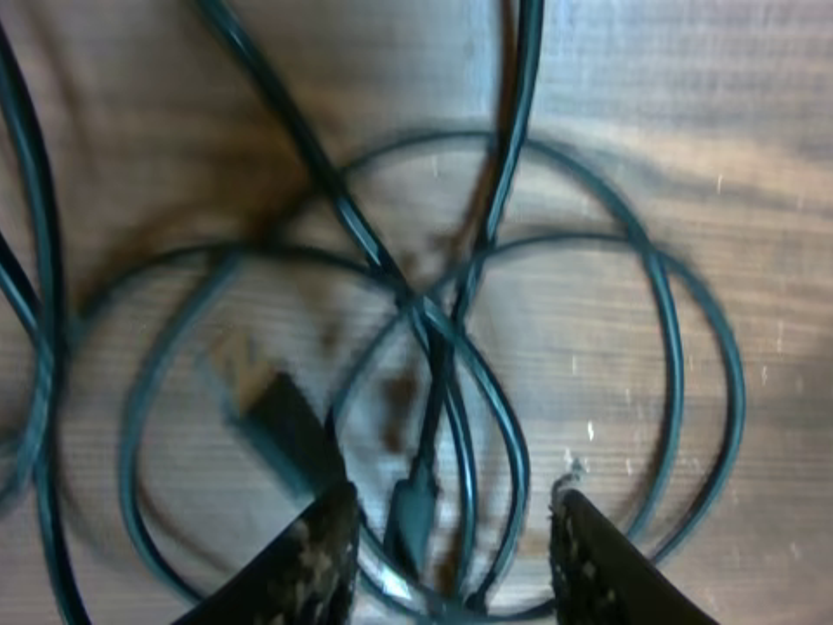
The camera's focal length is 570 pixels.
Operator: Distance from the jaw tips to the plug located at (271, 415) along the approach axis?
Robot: 4.8 centimetres.
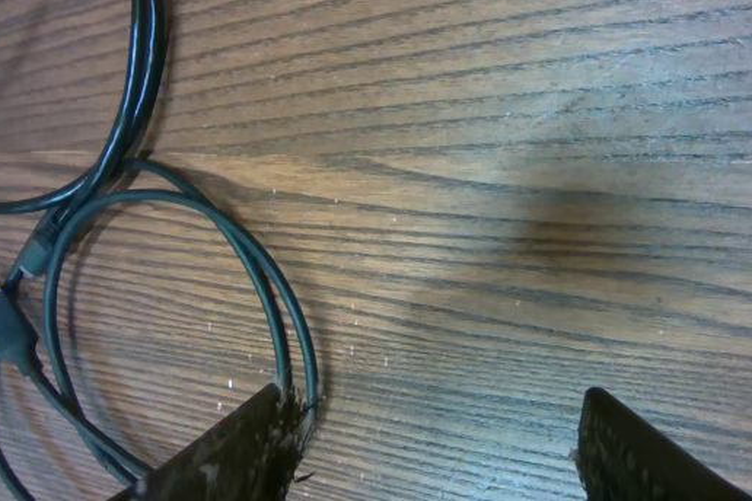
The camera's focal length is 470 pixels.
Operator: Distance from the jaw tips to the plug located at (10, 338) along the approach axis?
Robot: 8.9 centimetres.
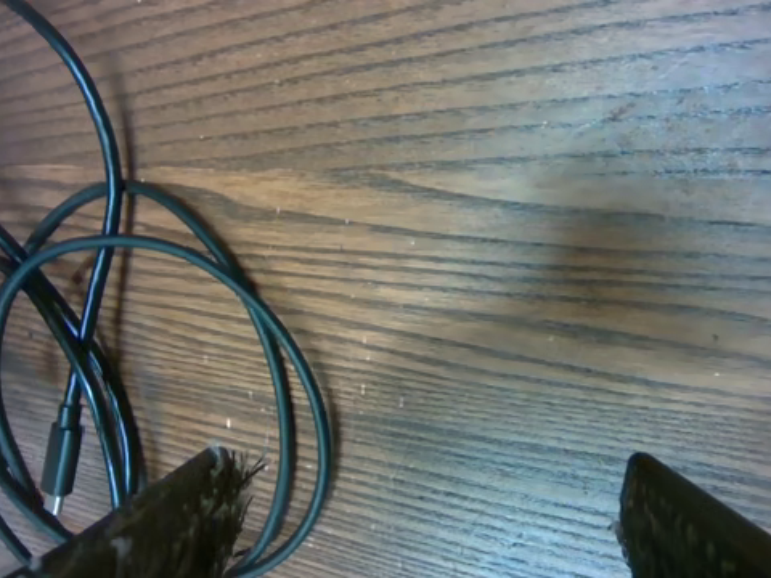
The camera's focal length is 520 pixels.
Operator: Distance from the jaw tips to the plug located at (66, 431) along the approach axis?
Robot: 7.9 centimetres.
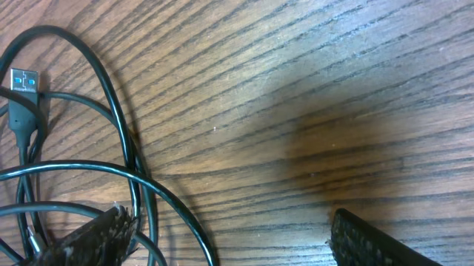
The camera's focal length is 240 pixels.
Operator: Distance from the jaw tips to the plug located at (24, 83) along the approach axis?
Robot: 7.7 centimetres.
